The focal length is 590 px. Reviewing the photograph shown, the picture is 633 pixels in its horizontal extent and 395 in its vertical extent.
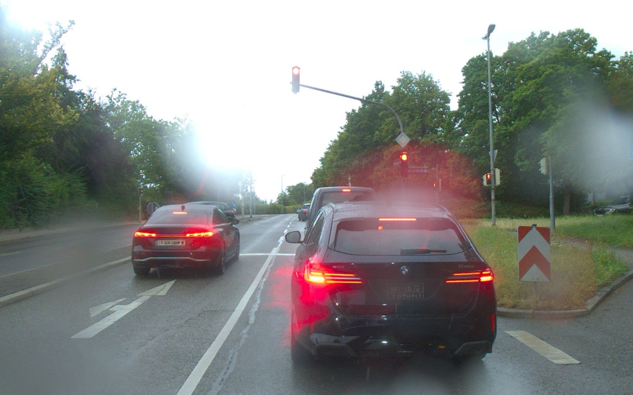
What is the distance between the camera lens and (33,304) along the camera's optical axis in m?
9.04

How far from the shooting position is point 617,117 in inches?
722

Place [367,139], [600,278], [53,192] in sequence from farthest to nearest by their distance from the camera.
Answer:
[367,139]
[53,192]
[600,278]

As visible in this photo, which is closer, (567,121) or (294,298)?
(294,298)

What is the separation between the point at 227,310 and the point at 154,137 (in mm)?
67020

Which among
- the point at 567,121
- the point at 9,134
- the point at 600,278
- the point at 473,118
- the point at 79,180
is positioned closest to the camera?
the point at 600,278

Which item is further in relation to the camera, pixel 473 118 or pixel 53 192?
pixel 473 118

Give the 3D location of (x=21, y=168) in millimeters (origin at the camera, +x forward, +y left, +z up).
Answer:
(32562, 16225, 1544)

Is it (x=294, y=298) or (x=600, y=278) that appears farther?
(x=600, y=278)

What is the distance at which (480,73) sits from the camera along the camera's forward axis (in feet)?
169

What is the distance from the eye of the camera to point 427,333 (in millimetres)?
4683

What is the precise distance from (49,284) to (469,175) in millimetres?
43424

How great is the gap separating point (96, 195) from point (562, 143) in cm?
3193

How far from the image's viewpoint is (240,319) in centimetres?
781

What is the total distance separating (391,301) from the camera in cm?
480

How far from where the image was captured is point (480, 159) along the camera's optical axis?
4855 cm

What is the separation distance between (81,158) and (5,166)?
36.5 feet

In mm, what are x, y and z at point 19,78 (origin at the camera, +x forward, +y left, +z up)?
(26893, 13460, 5182)

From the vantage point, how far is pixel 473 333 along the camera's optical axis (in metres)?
4.83

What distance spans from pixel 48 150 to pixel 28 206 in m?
7.34

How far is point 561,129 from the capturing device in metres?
20.3

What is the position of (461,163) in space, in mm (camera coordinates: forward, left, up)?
(51581, -12860, 2835)

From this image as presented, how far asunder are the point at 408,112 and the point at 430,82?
409 cm
